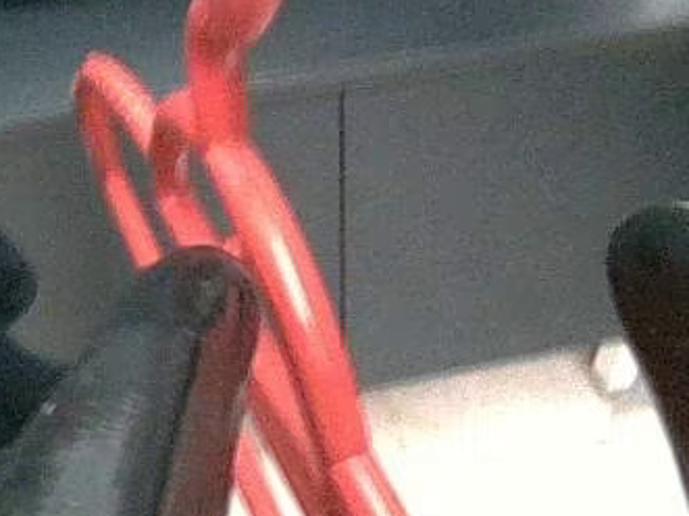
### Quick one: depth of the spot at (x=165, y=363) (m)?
Roughly 0.067 m.

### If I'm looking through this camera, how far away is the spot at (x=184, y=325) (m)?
Roughly 0.073 m.

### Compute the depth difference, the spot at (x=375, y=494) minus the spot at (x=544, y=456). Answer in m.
Roughly -0.888 m.

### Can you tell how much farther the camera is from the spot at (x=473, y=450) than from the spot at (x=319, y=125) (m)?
Roughly 0.442 m.

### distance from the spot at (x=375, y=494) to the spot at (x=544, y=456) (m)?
Roughly 0.941 m.

